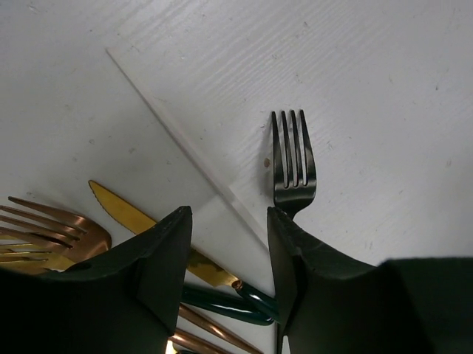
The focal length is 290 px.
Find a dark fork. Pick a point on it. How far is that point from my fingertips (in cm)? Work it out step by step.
Where the fingertips would meet: at (227, 212), depth ≈ 14.9 cm
Dark fork: at (296, 187), depth ≈ 17.2 cm
Ahead = object depth − fingertip depth = 17.2 − 14.9 = 2.3 cm
Right of the fingertips ≈ 4.0 cm
Down from the fingertips ≈ -1.2 cm
Distance = √(ahead² + right² + down²) = √(2.3² + 4.0² + (-1.2)²) = 4.8 cm
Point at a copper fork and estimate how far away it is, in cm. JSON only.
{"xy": [72, 236], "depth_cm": 16.2}
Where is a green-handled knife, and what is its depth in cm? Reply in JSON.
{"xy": [135, 220], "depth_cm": 16.9}
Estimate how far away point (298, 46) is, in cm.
15.6
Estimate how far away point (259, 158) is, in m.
0.17
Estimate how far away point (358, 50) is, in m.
0.16
